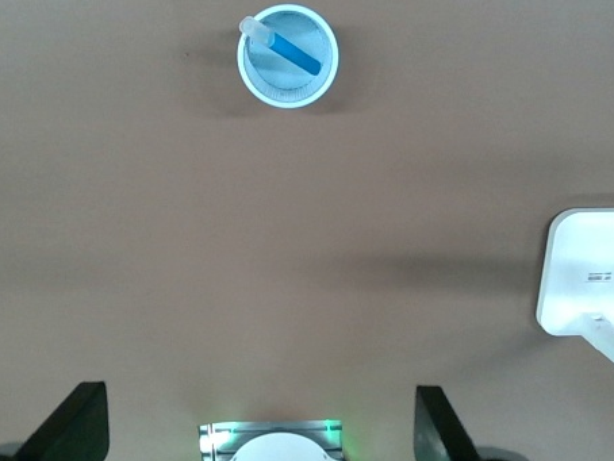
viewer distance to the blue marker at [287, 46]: 48.5 cm.
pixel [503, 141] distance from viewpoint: 59.1 cm.
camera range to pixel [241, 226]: 61.8 cm.
